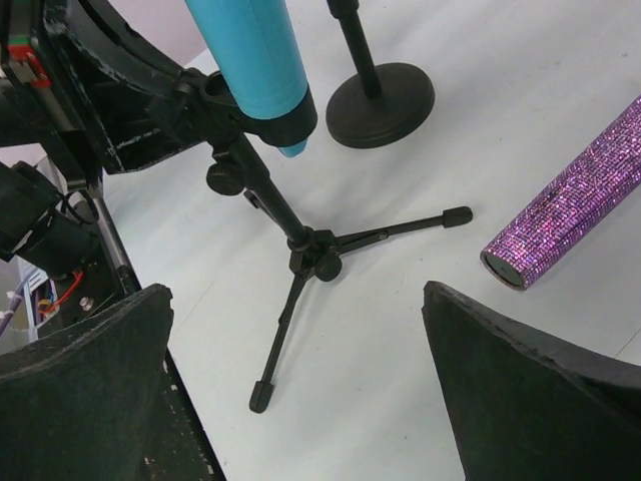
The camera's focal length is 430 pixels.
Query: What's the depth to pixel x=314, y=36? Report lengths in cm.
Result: 57.3
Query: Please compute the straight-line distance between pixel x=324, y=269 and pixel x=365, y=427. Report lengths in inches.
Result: 4.4
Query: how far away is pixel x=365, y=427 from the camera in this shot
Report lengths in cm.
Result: 28.0
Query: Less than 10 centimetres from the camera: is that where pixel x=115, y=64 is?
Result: nope
